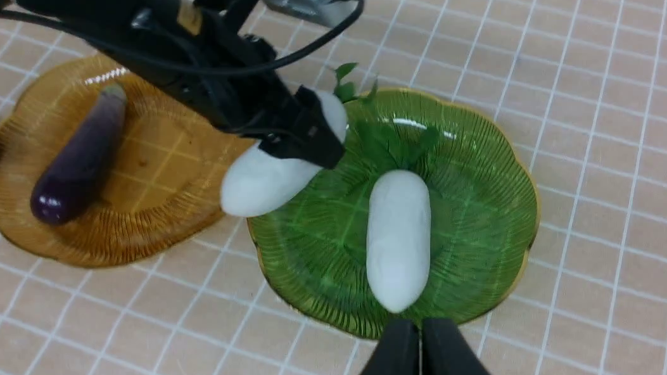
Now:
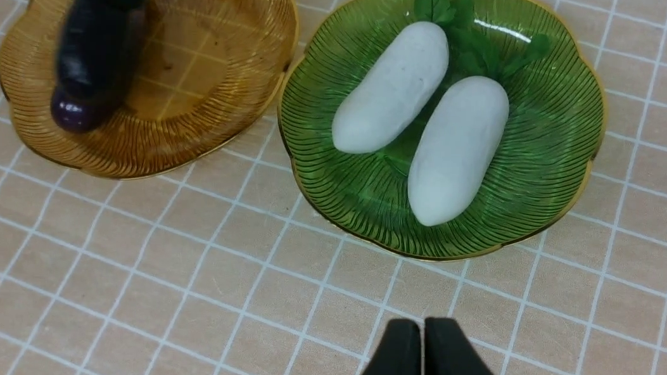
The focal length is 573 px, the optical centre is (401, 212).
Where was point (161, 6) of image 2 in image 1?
[139, 108]
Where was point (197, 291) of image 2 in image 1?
[163, 374]
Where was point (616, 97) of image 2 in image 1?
[550, 193]
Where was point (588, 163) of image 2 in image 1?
[526, 250]
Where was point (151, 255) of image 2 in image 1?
[119, 340]
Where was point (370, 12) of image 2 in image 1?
hidden
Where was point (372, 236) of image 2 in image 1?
[331, 320]
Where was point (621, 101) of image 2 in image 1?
[554, 197]
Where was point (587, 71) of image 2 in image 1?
[523, 171]
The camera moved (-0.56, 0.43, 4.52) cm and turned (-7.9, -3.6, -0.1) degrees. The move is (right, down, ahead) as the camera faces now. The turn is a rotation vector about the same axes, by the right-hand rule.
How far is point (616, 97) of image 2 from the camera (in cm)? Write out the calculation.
In image 1: (550, 193)
Lens distortion: small
Corrected for the turn = (550, 193) rotated by (7.9, 3.6, 0.1) degrees = (592, 112)
Parallax in x = 592 - 616 = -24 px
Pixels from centre = 592 - 401 = 191 px
Depth = (focal length * move right - pixels from centre * move ahead) / parallax = (573 * (-0.56) - 191 * 4.52) / (-24) = (-320.88 - 863.32) / (-24) = -1184.2 / (-24) = 49.3 cm
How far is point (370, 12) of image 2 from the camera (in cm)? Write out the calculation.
In image 1: hidden, so can't triangulate
Depth by eye ~ 48.9 cm
